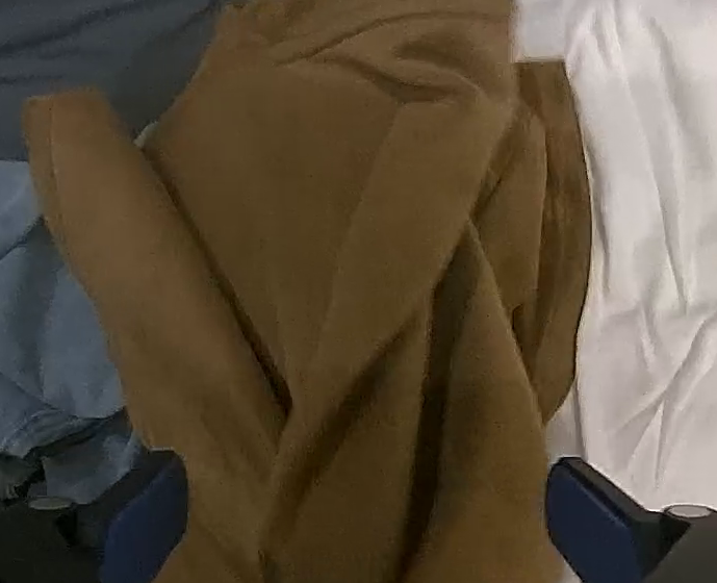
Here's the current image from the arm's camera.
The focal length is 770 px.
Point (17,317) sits 412 millimeters from the camera.
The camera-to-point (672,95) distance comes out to 319 millimeters.
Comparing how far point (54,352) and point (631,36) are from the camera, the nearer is point (631,36).
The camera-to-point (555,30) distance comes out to 362 millimeters.
